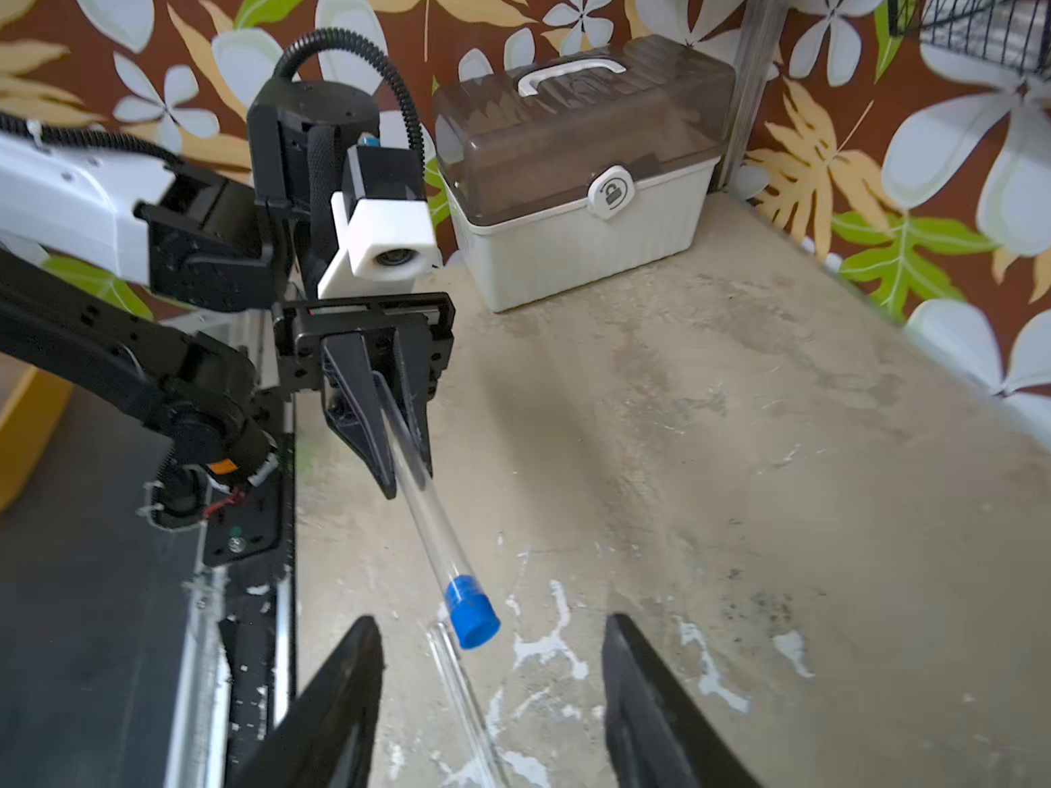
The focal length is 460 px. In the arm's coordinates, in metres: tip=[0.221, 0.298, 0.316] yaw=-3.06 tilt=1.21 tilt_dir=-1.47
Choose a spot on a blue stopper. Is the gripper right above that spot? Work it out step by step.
Blue stopper: pixel (475, 623)
Spot straight below the gripper: (516, 776)
Error right in the image ≈ -0.009 m
Error up in the image ≈ 0.022 m
Image right, in the arm's axes = (cos(yaw), sin(yaw)) = (cos(-3.06), sin(-3.06)) = (-0.997, -0.082)
Image up, in the arm's axes = (-sin(yaw), cos(yaw)) = (0.082, -0.997)
Move = error right × image right + error up × image up = -0.009 × (-0.997, -0.082) + 0.022 × (0.082, -0.997) = (0.011, -0.021) m
Goal = tip + move = (0.221, 0.298) + (0.011, -0.021) = (0.232, 0.277) m
Distance to move = √(0.011² + (-0.021)²) = 0.024 m
Lined up (within 0.02 m)? 0.024 ≥ 0.02, so no
